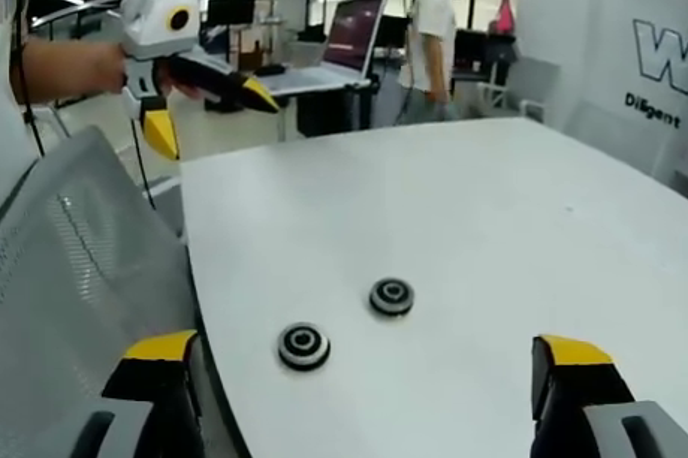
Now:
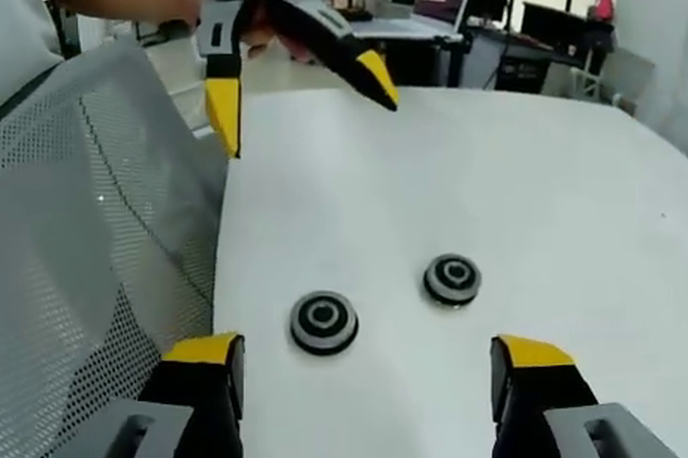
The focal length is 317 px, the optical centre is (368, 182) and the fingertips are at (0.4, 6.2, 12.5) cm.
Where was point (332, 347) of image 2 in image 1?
[314, 363]
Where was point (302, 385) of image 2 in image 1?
[294, 397]
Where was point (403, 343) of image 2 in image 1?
[364, 350]
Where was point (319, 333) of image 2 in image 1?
[302, 353]
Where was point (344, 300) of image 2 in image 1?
[316, 327]
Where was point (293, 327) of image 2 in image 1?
[281, 351]
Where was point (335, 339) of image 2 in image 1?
[314, 356]
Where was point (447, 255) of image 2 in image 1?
[384, 279]
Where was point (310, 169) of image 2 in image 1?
[255, 224]
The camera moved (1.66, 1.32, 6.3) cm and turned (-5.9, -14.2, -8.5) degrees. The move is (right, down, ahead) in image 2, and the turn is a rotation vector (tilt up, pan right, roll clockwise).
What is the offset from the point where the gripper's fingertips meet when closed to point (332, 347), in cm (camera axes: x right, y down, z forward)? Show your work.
Match in image 1: (314, 363)
Lens distortion: too large to triangulate
Depth by eye: about 17.4 cm
Right of the camera: about -2.2 cm
Down from the camera: about 10.1 cm
From the fingertips = (right, down, depth) - fingertips = (-2.2, 10.1, 17.4) - (0.4, 6.2, 12.5) = (-2.6, 3.9, 4.9) cm
Would closing now pinch that exact spot? no
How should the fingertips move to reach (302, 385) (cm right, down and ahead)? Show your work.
Match in image 1: (294, 397)
Lens distortion: too large to triangulate
Depth by eye: about 16.1 cm
Right of the camera: about -4.0 cm
Down from the camera: about 12.3 cm
From the fingertips = (right, down, depth) - fingertips = (-4.0, 12.3, 16.1) - (0.4, 6.2, 12.5) = (-4.4, 6.1, 3.6) cm
Would closing now pinch that exact spot? no
